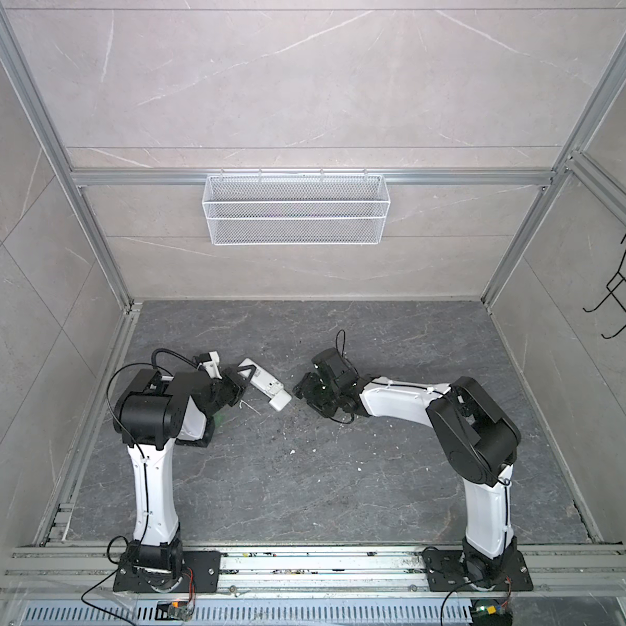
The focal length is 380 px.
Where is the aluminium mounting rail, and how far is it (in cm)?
(560, 570), 76.7 cm
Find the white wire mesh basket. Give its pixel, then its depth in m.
(350, 212), 0.902 m
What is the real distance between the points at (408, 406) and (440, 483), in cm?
36.5
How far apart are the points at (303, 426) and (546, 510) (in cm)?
56.4
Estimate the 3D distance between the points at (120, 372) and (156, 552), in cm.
31.8
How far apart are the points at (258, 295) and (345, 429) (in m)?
0.53
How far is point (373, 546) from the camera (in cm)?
79.0
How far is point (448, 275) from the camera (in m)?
1.19
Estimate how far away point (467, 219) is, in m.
1.05
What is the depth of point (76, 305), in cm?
99.7
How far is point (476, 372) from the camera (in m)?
1.06
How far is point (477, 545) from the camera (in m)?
0.64
